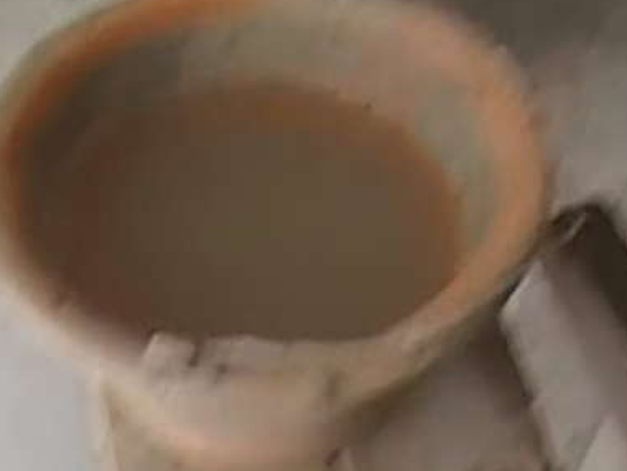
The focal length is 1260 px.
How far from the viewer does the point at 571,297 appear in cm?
74.6

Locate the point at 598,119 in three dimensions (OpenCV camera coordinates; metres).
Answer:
(0.204, -0.083, 0.920)

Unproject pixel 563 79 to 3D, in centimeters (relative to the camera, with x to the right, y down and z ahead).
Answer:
(17.4, -10.8, 89.0)

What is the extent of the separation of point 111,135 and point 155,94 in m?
0.03

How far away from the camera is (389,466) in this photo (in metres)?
0.64

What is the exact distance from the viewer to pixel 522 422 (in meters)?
0.69

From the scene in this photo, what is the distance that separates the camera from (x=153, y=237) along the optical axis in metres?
0.65

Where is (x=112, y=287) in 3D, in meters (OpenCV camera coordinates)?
(-0.104, 0.027, 0.646)

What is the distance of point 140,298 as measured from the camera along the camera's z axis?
650 millimetres

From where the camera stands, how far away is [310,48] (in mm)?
670

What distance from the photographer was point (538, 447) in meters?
0.68

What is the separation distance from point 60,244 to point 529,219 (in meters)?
0.24

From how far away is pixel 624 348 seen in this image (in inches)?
28.43

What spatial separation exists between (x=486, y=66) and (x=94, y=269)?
0.720ft

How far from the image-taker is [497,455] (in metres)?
0.67

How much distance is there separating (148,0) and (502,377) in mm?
281
